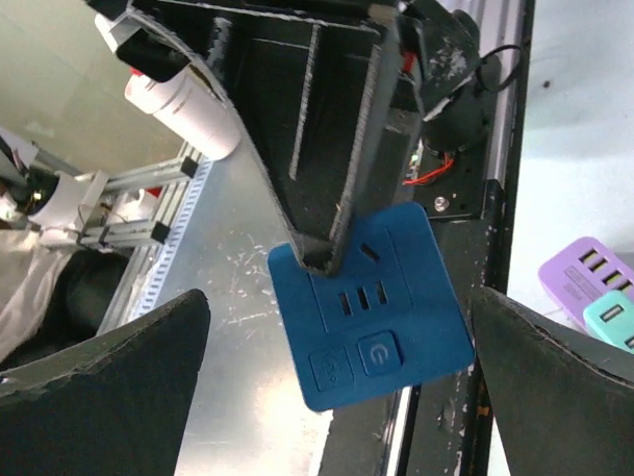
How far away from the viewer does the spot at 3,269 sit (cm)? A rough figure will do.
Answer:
I'd say 95 cm.
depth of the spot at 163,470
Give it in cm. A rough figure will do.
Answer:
Depth: 11 cm.
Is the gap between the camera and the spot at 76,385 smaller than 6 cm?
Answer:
no
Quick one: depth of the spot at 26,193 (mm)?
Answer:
I'd estimate 871 mm.
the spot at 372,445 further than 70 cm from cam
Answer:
no
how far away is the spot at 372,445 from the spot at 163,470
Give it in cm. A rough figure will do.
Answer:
They're about 28 cm apart.
